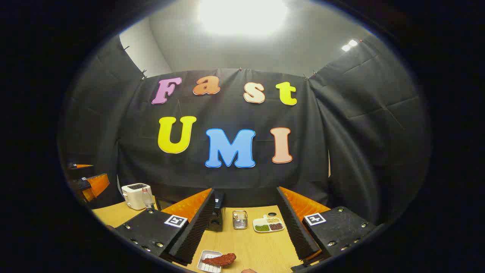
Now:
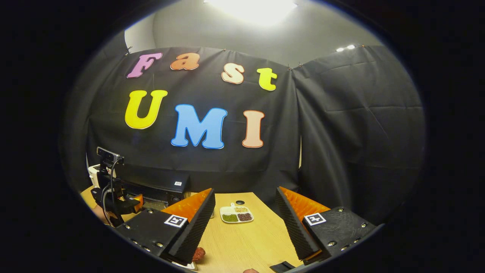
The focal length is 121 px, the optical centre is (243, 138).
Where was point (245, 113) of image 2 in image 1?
[272, 131]
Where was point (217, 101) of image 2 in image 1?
[244, 122]
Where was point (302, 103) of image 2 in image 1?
[325, 113]
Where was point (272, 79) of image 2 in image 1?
[291, 92]
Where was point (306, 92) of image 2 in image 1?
[326, 101]
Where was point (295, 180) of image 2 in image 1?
[326, 189]
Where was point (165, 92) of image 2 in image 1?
[194, 118]
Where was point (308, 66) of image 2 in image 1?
[323, 73]
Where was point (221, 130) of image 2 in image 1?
[251, 150]
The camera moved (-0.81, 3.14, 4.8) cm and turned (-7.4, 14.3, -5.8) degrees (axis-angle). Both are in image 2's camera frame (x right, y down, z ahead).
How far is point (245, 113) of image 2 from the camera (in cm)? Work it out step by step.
Same point in image 1: (272, 131)
Lens distortion: small
Corrected for the turn = (272, 131) rotated by (7.4, -14.3, 5.8) degrees = (243, 117)
Shift in y = 117 - 113 = 4 px, too small to triangulate
Depth: about 78.5 cm
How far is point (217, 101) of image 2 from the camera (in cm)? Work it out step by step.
Same point in image 1: (244, 122)
Lens distortion: too large to triangulate
Depth: about 73.6 cm
